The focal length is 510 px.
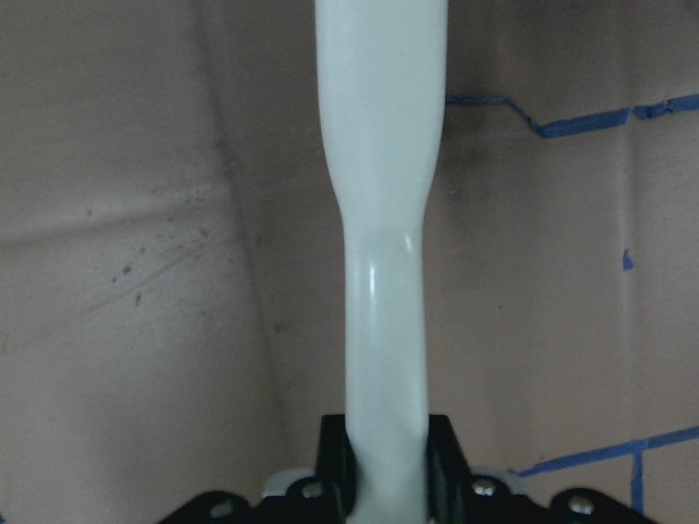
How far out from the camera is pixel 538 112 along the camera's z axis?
0.319 metres

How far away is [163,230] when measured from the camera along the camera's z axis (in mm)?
317

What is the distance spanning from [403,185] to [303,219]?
18.1 centimetres

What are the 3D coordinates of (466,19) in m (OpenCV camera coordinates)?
(0.069, -0.147, 0.304)

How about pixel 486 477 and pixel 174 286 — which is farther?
pixel 174 286

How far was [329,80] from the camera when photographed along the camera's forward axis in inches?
5.90

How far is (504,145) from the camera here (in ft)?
1.057

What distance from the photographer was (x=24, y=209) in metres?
0.308

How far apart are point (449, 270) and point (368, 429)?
8.19 inches

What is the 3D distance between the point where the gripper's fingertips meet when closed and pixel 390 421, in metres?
0.022

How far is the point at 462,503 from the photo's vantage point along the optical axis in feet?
0.356

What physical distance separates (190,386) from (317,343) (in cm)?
9.0

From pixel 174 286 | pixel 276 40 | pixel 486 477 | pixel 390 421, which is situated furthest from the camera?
pixel 174 286

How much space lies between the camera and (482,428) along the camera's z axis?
366 millimetres

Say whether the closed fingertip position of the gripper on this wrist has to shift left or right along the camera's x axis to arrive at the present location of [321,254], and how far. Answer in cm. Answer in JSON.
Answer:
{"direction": "left", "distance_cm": 3.2}

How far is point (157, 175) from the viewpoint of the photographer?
309 millimetres

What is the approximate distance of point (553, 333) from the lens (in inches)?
13.92

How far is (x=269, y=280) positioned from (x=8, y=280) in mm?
162

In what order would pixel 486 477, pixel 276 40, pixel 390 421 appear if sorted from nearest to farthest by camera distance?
pixel 486 477 → pixel 390 421 → pixel 276 40

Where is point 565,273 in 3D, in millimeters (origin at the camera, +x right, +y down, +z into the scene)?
(145, 6, 345)

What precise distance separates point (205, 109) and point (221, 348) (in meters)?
0.153

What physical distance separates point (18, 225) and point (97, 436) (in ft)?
0.486

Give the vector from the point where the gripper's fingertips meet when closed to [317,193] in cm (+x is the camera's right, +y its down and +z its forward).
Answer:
(-3.5, -10.2, 15.9)

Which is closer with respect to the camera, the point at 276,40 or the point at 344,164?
the point at 344,164

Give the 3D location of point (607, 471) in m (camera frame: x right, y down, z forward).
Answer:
(0.193, 0.157, 0.382)

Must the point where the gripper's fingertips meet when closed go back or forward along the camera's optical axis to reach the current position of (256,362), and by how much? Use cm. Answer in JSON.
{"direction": "forward", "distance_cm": 18.1}

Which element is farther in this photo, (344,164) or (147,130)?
(147,130)
